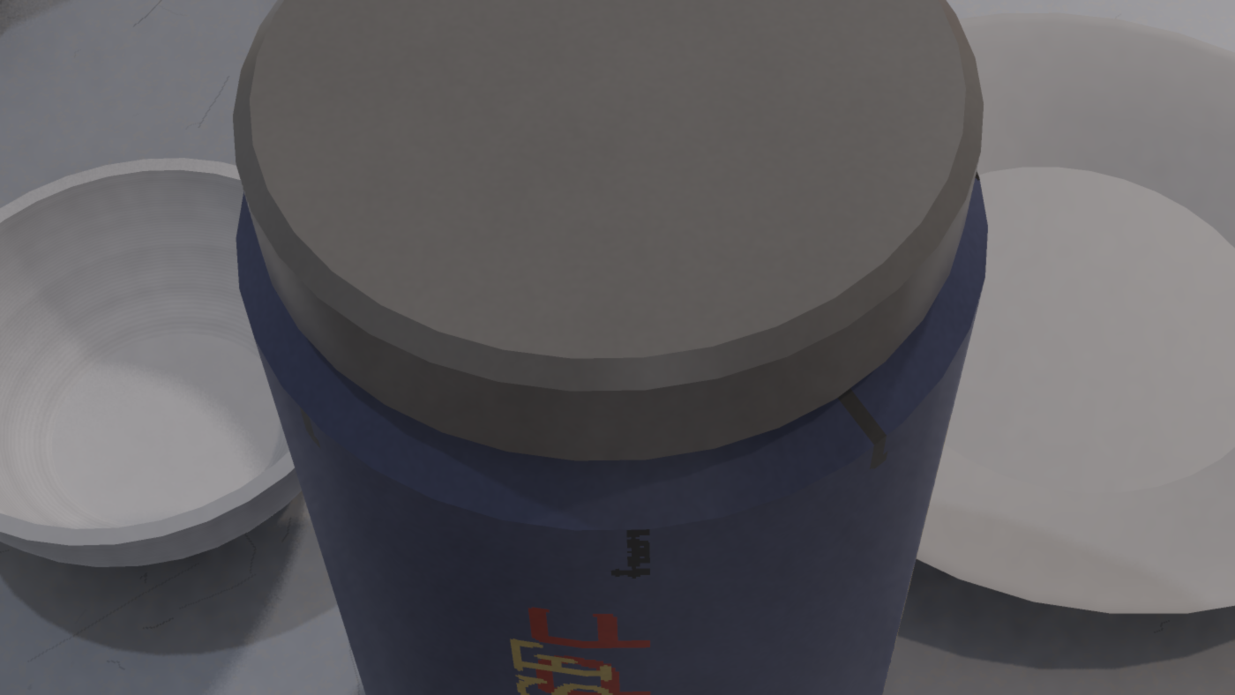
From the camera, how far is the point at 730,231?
0.155 m

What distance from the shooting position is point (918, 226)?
155 mm

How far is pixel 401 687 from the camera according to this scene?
21.0cm

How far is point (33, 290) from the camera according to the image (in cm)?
31.9

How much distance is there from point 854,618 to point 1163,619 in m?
0.118

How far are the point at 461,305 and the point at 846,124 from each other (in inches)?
1.62

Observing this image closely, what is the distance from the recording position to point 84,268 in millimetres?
323

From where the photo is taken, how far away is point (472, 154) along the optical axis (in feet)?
0.529

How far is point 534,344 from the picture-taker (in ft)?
0.485

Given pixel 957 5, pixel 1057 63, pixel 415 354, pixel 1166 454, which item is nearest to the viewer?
pixel 415 354

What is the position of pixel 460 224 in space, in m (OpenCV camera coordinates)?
(-0.014, -0.011, 0.156)

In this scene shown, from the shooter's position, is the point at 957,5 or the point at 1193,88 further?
the point at 957,5

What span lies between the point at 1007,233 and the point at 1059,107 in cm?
3.2

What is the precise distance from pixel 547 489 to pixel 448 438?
0.035 ft

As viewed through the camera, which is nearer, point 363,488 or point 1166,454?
point 363,488

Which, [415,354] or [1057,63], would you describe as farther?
[1057,63]

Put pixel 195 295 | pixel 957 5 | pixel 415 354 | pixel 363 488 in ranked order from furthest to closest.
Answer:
pixel 957 5, pixel 195 295, pixel 363 488, pixel 415 354

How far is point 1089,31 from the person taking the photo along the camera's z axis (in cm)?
35.5

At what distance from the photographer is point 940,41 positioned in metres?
0.169

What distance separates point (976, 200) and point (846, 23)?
0.025 m

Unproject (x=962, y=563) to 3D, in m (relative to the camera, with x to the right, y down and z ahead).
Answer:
(0.056, 0.035, 0.281)

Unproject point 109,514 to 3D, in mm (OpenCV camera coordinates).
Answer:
(-90, 30, 305)

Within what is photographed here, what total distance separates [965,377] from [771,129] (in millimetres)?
167
